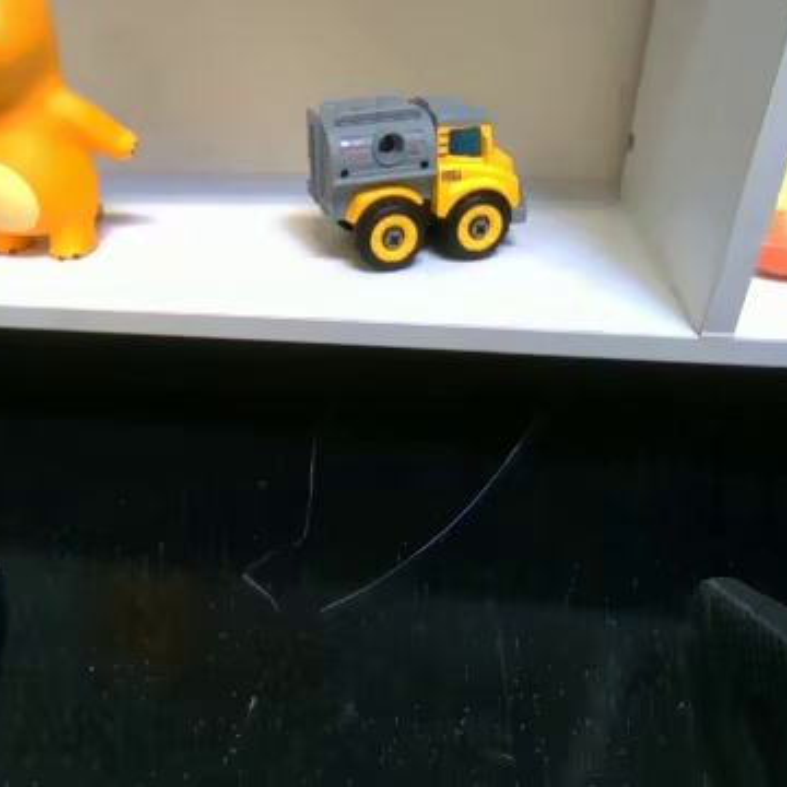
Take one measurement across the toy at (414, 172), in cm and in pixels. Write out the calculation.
Actual size ≈ 6.3 cm
Edge pixels: (407, 100), (422, 244)
Size in pixels = √((422 − 407)² + (244 − 100)²) = 145 px
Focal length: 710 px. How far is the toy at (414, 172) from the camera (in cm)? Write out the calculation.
Distance = focal length × actual size / size in pixels = 710 × 6.3 / 145 = 30.8 cm
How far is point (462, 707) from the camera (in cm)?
24.7
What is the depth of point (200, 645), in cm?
27.3
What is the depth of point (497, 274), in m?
0.329
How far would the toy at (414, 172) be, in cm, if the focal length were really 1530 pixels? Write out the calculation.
Distance = focal length × actual size / size in pixels = 1530 × 6.3 / 145 = 66.5 cm
